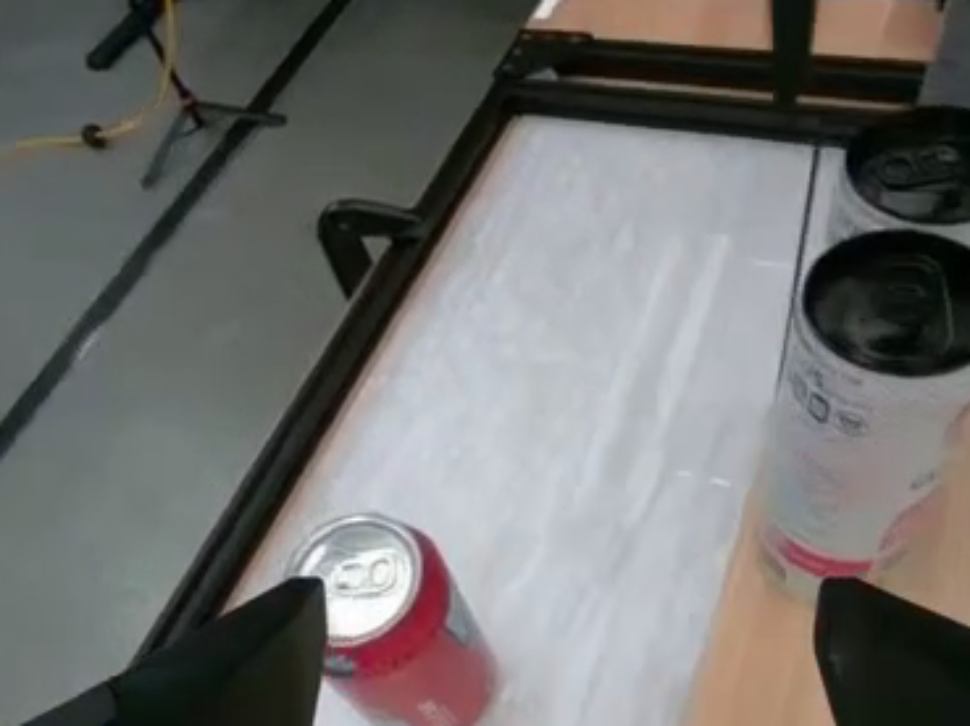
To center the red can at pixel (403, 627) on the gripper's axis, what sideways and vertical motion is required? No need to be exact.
Left by 4 centimetres, then down by 10 centimetres.
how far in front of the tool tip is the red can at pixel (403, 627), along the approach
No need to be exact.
Approximately 17 centimetres.
